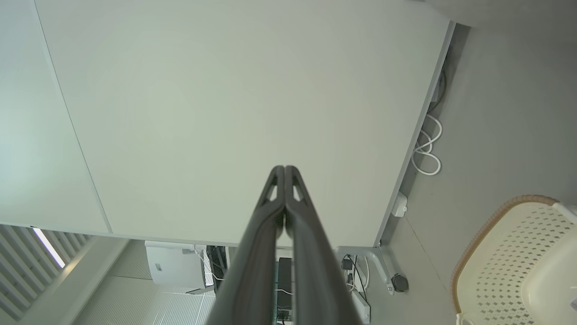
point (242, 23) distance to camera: 57.6 centimetres.
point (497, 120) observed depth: 50.9 centimetres.
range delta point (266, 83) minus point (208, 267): -45.4 centimetres.
